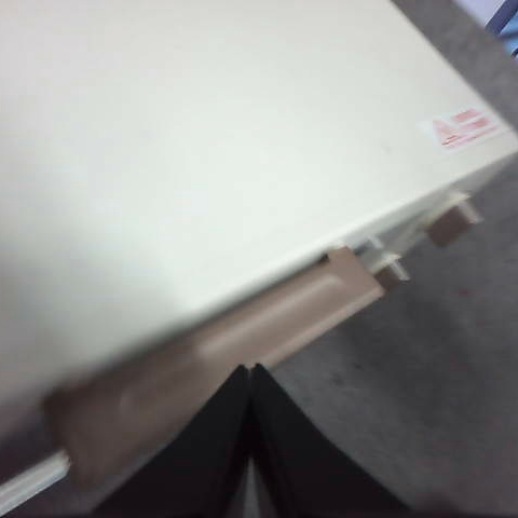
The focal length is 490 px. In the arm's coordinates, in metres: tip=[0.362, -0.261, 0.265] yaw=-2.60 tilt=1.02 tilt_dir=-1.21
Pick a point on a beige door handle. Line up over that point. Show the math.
Beige door handle: at (221, 351)
Where the gripper would land: (232, 410)
Offset right in the image ~ -0.001 m
Offset up in the image ~ 0.026 m
Image right, in the arm's axes = (cos(yaw), sin(yaw)) = (cos(-2.60), sin(-2.60)) = (-0.857, -0.516)
Image up, in the arm's axes = (-sin(yaw), cos(yaw)) = (0.516, -0.857)
Move = offset right * image right + offset up * image up = -0.001 * (-0.857, -0.516) + 0.026 * (0.516, -0.857) = (0.014, -0.022) m
Goal = tip + move = (0.362, -0.261) + (0.014, -0.022) = (0.376, -0.283) m
Length of the move = sqrt(0.014**2 + (-0.022)**2) = 0.026 m
Lined up before moving (within 0.02 m)? 0.026 >= 0.02, so no
